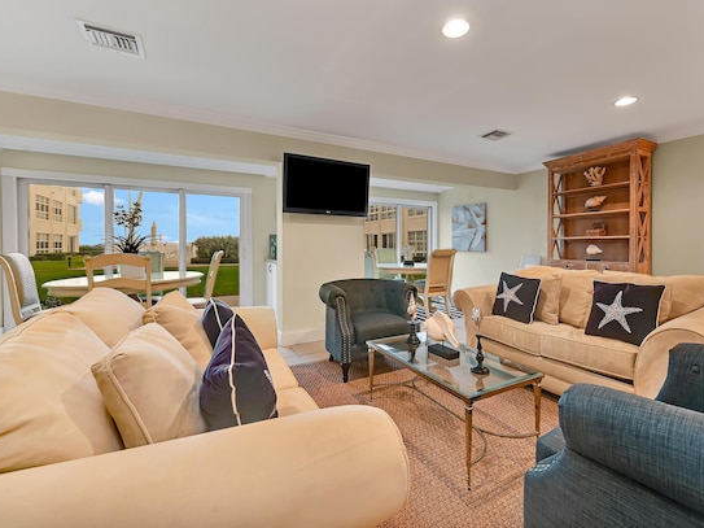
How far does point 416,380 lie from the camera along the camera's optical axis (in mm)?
2725

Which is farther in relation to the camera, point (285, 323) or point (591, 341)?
point (285, 323)

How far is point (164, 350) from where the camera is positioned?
1.06 metres

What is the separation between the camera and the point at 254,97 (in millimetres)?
3015

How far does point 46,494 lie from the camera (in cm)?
63

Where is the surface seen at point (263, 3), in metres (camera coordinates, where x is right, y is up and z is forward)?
(-0.45, 1.37, 1.85)

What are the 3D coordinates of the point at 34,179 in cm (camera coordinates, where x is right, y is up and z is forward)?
(-372, 99, 437)

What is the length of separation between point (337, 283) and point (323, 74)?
174cm

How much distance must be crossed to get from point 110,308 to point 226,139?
2451 millimetres

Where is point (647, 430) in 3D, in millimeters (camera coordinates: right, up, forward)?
(634, -355, 697)

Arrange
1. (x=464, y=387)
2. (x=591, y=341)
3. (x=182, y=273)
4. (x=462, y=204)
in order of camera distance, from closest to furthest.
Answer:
(x=464, y=387)
(x=591, y=341)
(x=182, y=273)
(x=462, y=204)

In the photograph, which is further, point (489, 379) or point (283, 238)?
point (283, 238)

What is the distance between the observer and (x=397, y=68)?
2436 millimetres

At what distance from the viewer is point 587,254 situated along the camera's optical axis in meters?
4.31

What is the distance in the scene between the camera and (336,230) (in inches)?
167

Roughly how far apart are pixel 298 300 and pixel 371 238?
3.38m

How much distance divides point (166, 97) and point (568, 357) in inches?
147

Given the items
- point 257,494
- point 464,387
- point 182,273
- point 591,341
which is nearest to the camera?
point 257,494

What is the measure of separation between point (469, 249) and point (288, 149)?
393cm

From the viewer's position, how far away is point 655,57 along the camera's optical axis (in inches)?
84.8

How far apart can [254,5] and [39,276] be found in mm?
4504

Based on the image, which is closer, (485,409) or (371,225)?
(485,409)

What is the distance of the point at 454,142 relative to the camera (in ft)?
13.3
